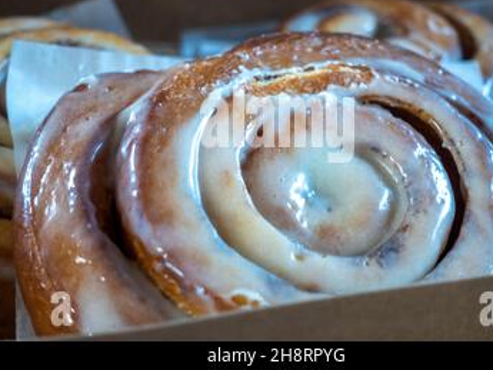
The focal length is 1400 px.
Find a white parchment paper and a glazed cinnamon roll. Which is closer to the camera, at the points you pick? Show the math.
White parchment paper: at (56, 80), depth ≈ 34.4 cm
Glazed cinnamon roll: at (272, 183), depth ≈ 30.2 cm
Comparison: 30.2 < 34.4
Closer to the camera: glazed cinnamon roll
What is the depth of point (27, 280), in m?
0.295
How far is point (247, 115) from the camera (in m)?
0.309
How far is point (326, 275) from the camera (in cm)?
29.2
